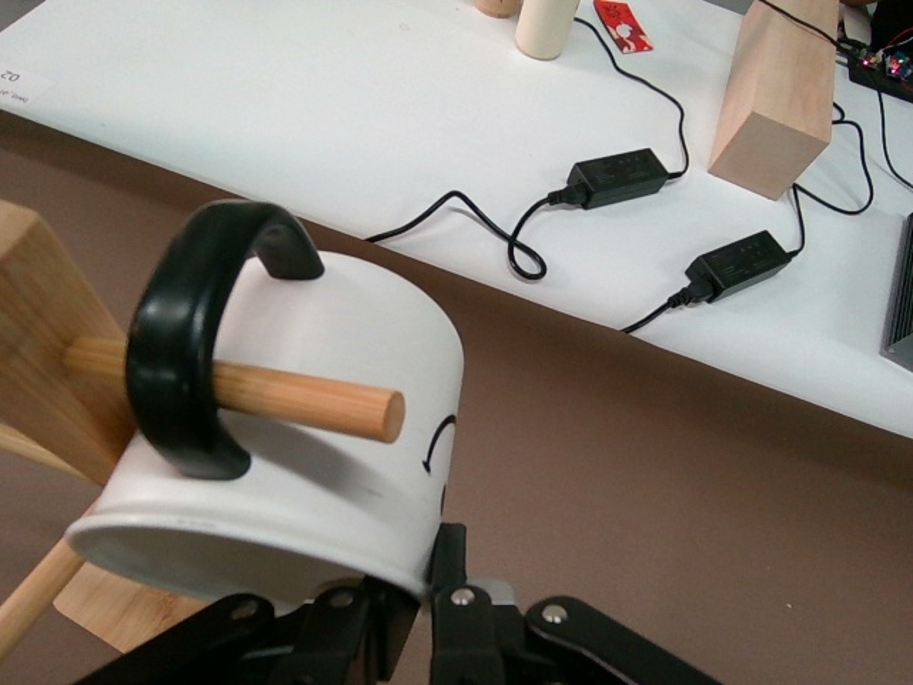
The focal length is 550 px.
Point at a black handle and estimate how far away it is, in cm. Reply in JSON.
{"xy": [186, 298], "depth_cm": 9.1}
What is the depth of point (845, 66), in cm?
87.2
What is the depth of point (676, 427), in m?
0.492
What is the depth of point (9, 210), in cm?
10.2
